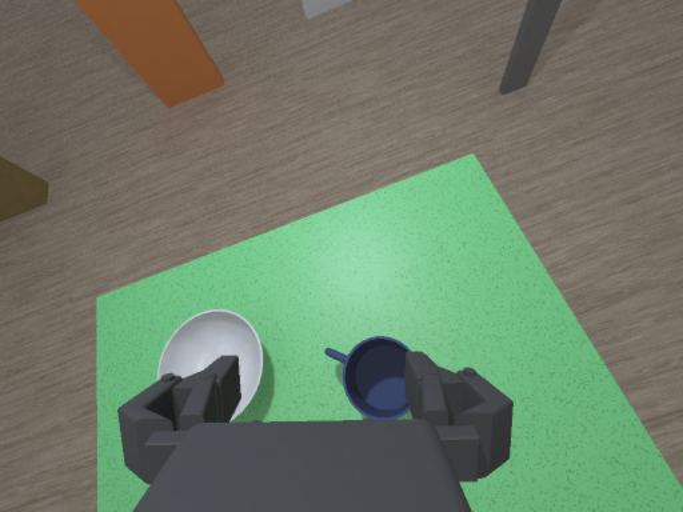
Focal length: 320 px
**Question:** Judging by depth only, is the mug near (375,376) nearer to the viewer than pixel (606,106)?
**Answer:** yep

**Question:** Depth of the bowl near (210,344) from the viewer?
**Answer:** 49.9 cm

**Question:** Could you estimate how far pixel (154,283) is from the camera?
**Answer:** 56.7 cm

**Question:** I'd like to know which is nearer the camera: pixel (450,32) or pixel (262,391).
**Answer:** pixel (262,391)

